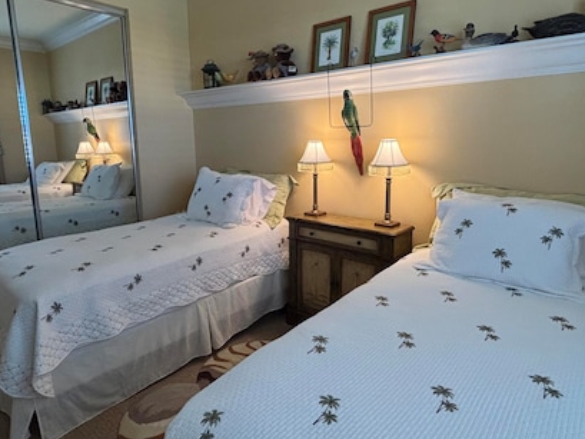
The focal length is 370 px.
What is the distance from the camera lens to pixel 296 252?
243 centimetres

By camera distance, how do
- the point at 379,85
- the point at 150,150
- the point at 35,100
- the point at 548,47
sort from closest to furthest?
the point at 548,47
the point at 379,85
the point at 35,100
the point at 150,150

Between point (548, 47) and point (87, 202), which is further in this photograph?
point (87, 202)

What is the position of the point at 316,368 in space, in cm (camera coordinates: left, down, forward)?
(-7, 39, 101)

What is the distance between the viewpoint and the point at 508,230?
4.79ft

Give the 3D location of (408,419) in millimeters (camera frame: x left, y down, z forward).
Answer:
(-256, 432, 822)

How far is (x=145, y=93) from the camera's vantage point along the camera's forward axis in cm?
312

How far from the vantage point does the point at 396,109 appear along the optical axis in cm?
217

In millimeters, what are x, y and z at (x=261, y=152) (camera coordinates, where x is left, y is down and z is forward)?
(249, -567, 2979)

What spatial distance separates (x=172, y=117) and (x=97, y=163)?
2.48 ft

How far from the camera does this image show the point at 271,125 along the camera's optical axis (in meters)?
2.86

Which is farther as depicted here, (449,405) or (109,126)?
(109,126)

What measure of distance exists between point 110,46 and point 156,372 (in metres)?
2.51

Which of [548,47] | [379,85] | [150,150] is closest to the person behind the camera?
[548,47]

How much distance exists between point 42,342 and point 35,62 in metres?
2.04

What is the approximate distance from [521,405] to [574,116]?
1.44 metres

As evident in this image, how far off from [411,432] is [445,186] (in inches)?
58.3

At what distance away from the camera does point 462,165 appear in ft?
6.50

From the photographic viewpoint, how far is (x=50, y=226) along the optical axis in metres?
2.79

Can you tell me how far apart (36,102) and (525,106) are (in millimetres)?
3114

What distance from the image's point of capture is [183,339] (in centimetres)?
214

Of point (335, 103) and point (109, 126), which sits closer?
point (335, 103)

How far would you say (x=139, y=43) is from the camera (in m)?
3.02
